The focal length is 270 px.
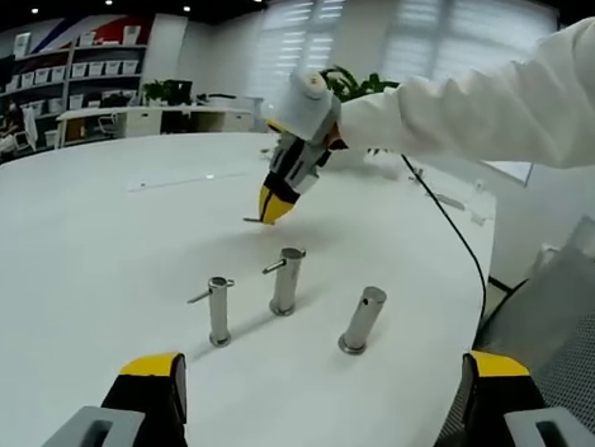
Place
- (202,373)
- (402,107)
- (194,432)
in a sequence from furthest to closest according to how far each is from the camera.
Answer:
(402,107) > (202,373) > (194,432)

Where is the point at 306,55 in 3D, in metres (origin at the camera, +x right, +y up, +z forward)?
(0.072, 2.131, 2.908)

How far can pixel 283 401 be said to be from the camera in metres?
0.17

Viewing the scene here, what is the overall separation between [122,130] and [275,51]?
2.31 m

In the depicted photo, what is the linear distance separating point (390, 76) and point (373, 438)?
2774 mm

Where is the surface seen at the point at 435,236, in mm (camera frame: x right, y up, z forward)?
(292, -25, 514)

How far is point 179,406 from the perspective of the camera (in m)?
0.07

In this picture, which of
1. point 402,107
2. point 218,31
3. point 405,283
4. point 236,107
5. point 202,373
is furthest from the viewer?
point 218,31

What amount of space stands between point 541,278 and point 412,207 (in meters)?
0.47

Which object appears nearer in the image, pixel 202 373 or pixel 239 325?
pixel 202 373

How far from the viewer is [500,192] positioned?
5.743 feet

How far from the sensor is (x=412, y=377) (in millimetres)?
196

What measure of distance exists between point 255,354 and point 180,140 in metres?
0.92

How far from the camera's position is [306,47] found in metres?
2.88

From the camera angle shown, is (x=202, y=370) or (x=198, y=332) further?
(x=198, y=332)

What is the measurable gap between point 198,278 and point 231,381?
13.0 cm

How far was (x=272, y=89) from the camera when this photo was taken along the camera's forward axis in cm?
339.9

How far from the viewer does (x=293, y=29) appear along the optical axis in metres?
2.97

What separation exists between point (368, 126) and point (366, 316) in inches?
8.60

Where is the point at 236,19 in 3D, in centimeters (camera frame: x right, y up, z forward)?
(-118.7, 373.6, 377.0)

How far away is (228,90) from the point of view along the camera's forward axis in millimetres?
4061

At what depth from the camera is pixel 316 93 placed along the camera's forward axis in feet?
0.81
